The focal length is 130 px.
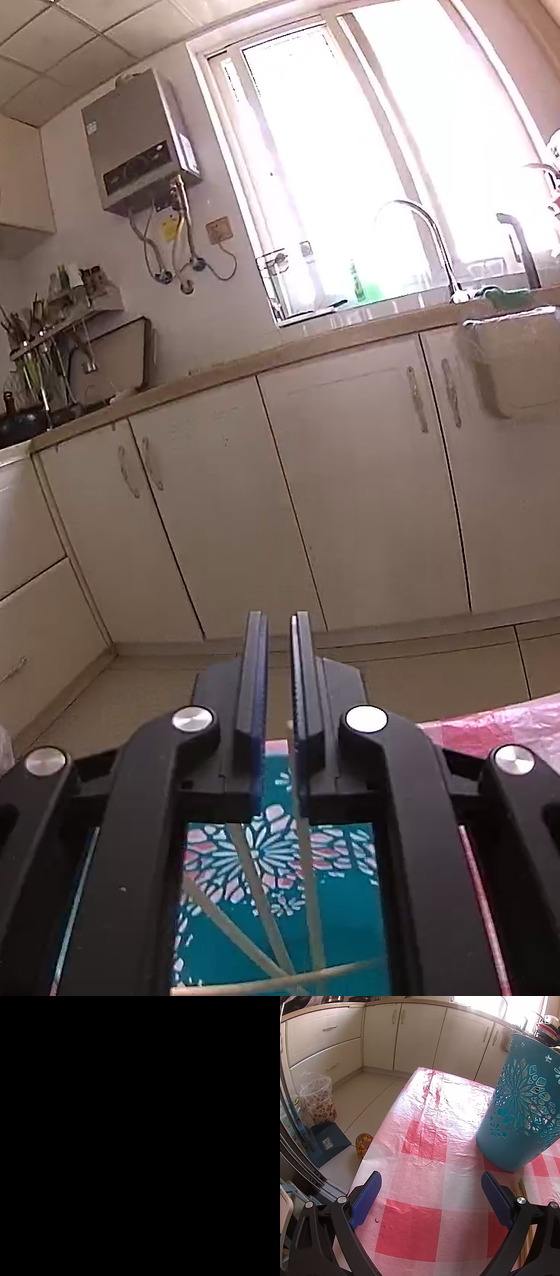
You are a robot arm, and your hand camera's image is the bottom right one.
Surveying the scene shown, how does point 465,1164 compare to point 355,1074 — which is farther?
point 355,1074

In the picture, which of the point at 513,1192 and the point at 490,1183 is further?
the point at 513,1192

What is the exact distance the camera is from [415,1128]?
18.0cm

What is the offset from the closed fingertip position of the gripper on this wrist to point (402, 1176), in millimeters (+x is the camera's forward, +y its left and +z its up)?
(3, 29, -7)

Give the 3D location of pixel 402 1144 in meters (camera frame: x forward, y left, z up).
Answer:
(0.159, 0.022, -0.010)

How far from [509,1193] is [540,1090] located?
0.090m

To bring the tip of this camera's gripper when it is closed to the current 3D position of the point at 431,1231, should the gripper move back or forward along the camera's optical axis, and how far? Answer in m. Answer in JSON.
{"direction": "back", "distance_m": 0.031}

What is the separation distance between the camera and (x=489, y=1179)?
0.300ft

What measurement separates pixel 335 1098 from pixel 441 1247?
113.9 centimetres

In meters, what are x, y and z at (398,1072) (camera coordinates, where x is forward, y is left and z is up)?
(1.149, 0.212, 0.597)

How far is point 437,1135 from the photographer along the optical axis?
17.9 centimetres

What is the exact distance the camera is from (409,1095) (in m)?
0.223

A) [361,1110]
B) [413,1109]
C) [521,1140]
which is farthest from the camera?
[361,1110]

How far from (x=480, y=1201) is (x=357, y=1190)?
0.409ft

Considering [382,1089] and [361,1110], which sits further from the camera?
[382,1089]

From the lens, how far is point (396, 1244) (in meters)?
0.086

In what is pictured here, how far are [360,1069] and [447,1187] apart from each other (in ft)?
4.752

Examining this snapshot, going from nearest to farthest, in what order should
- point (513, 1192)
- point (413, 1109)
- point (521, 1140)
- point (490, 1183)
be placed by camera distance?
1. point (490, 1183)
2. point (521, 1140)
3. point (513, 1192)
4. point (413, 1109)

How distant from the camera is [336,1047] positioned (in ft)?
2.364

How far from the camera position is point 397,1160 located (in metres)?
0.145

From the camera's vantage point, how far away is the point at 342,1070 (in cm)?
93.4

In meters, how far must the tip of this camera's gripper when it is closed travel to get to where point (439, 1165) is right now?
0.023

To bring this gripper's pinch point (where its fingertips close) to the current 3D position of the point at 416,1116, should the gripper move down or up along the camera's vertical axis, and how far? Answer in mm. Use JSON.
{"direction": "up", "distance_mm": 63}

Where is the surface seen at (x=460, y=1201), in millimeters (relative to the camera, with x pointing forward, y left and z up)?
(123, -41, -69)

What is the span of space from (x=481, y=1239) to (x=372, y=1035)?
1.401 metres

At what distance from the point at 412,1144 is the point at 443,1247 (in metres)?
0.122

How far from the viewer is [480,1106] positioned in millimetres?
252
